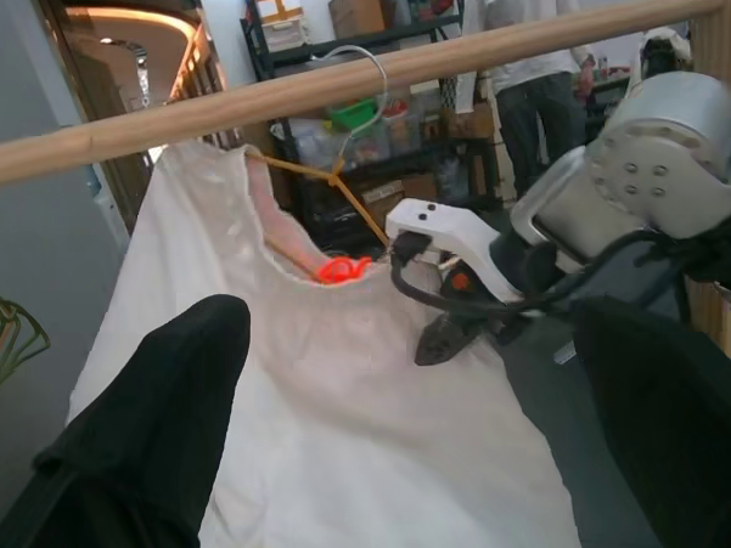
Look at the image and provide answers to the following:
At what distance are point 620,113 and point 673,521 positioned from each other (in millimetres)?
213

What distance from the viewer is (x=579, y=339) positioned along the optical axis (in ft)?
0.33

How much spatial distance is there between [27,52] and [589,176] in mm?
1035

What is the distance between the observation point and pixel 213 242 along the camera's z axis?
369 millimetres

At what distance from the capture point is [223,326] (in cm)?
8.9

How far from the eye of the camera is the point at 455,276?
304mm

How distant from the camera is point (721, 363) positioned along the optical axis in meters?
0.07

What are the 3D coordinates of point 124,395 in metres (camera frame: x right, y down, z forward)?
(-0.033, 0.017, 0.065)

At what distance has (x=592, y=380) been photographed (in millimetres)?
96

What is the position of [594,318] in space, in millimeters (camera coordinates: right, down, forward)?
(45, 9, 94)

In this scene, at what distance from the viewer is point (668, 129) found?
0.701 feet

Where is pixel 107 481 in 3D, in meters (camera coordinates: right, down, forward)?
(-0.032, 0.026, 0.058)

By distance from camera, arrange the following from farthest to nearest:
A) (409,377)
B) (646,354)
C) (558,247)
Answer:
(409,377)
(558,247)
(646,354)

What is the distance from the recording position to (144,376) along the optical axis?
0.07m

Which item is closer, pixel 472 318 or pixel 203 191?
pixel 472 318

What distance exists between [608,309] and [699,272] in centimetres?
24.4

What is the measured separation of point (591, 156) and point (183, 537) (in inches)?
9.58

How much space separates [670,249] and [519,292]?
0.272 ft

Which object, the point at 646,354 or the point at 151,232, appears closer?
the point at 646,354

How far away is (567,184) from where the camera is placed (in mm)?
255

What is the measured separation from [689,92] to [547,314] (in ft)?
0.43

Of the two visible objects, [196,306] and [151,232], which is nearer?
[196,306]

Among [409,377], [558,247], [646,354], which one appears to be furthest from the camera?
[409,377]
